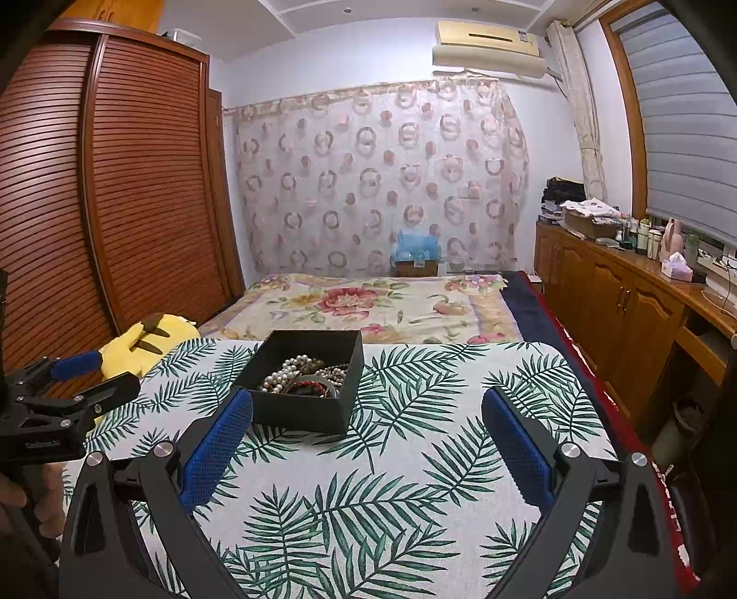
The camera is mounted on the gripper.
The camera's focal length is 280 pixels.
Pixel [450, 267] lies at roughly 2.1 m from the camera.
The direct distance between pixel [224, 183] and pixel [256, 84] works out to 0.9 m.
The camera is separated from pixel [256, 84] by 1.7 m.
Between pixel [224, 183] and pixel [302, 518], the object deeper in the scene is pixel [224, 183].
